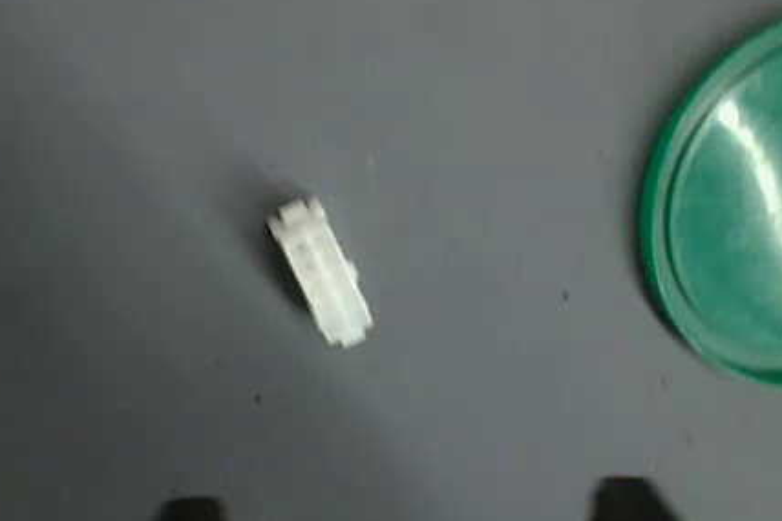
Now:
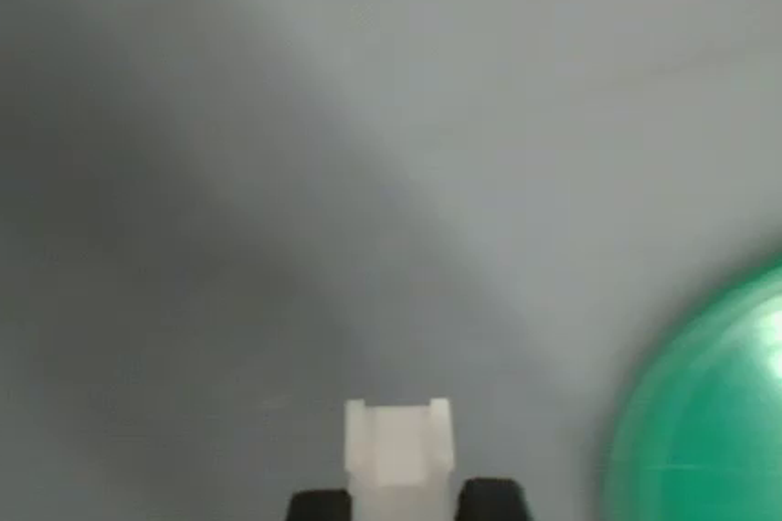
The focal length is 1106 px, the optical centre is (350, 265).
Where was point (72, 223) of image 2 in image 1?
[229, 9]
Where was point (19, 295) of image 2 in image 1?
[183, 73]
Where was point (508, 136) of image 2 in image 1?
out of view
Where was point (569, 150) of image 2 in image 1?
out of view
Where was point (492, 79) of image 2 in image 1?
out of view
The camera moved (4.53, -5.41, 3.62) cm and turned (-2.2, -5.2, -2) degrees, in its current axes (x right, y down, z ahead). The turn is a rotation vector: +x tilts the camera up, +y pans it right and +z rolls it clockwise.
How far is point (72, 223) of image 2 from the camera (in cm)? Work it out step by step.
Match in image 1: (229, 9)
Lens distortion: small
With the camera's turn undone = (229, 9) rotated by (2.2, 5.2, 2) degrees = (339, -37)
Shift in x = 339 - 72 = 267 px
Pixels from centre = 339 - 350 = -11 px
Depth = (focal length * move right - pixels from centre * move ahead) / shift = (1106 * 4.53 - (-11) * 3.62) / 267 = (5010.18 - (-39.82)) / 267 = 5050 / 267 = 18.9 cm
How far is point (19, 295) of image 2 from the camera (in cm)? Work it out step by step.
Match in image 1: (183, 73)
Lens distortion: small
With the camera's turn undone = (183, 73) rotated by (2.2, 5.2, 2) degrees = (291, 27)
Shift in x = 291 - 19 = 272 px
Pixels from centre = 291 - 350 = -59 px
Depth = (focal length * move right - pixels from centre * move ahead) / shift = (1106 * 4.53 - (-59) * 3.62) / 272 = (5010.18 - (-213.58)) / 272 = 5223.76 / 272 = 19.2 cm
